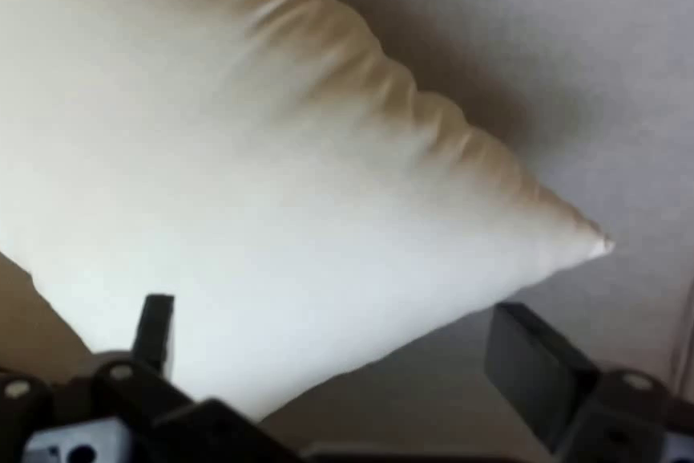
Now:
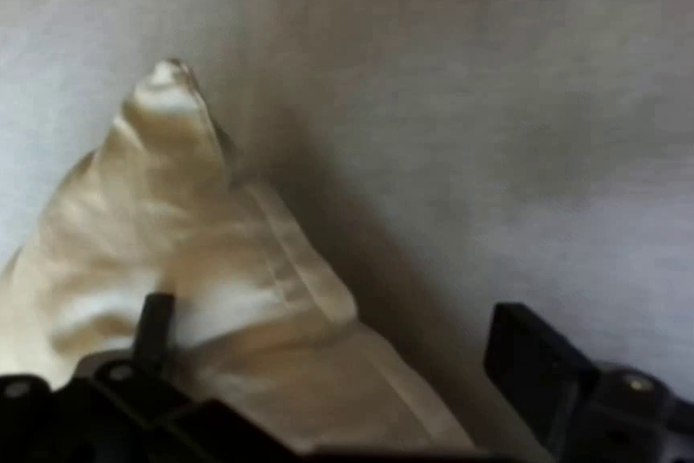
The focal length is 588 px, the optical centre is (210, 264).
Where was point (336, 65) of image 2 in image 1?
out of view
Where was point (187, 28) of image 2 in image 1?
out of view
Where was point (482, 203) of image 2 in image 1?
out of view
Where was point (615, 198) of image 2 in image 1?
out of view
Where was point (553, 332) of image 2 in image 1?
on the gripper
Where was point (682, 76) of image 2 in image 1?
out of view
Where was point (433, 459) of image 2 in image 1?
on the gripper
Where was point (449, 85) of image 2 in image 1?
out of view
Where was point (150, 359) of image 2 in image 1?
on the gripper
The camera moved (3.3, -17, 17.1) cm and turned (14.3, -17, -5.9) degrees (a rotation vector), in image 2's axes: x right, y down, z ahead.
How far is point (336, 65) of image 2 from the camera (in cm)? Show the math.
Same point in image 1: out of view, so can't triangulate
Estimated depth ≈ 24.5 cm
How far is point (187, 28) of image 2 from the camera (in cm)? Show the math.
Same point in image 1: out of view, so can't triangulate
Estimated depth ≈ 29.5 cm
